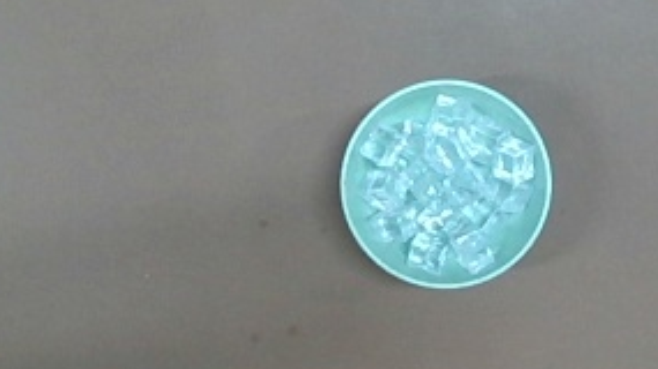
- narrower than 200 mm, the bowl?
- yep
